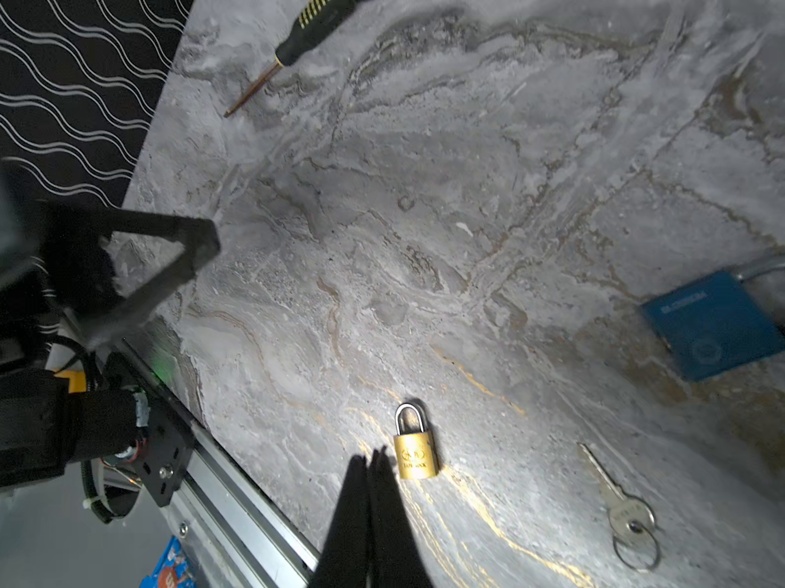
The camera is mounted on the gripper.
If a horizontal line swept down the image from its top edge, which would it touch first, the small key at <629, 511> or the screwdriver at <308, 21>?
the screwdriver
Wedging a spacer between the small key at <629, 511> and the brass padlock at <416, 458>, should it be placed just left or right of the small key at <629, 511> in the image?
left
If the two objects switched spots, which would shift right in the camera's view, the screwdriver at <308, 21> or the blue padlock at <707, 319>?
the screwdriver
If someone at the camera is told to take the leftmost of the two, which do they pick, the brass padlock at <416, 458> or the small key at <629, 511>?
the brass padlock
